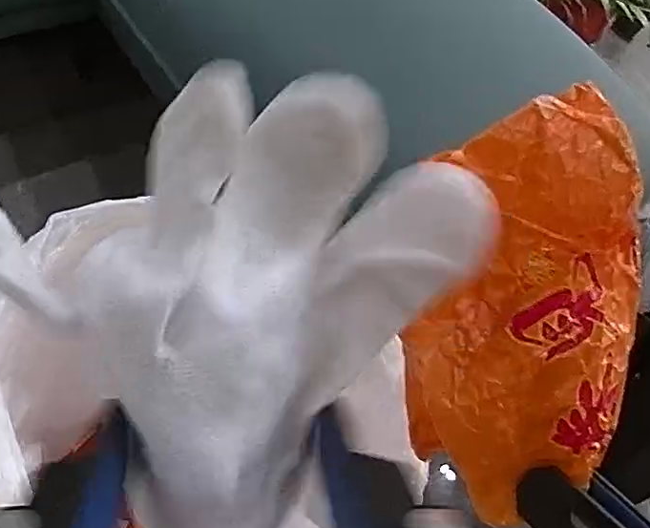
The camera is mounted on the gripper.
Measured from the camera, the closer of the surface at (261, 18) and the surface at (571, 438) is the surface at (571, 438).
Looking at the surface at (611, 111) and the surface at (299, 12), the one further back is the surface at (299, 12).
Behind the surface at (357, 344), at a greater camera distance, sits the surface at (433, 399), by 4.2 centimeters.
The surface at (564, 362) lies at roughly 15.6 centimeters from the camera.
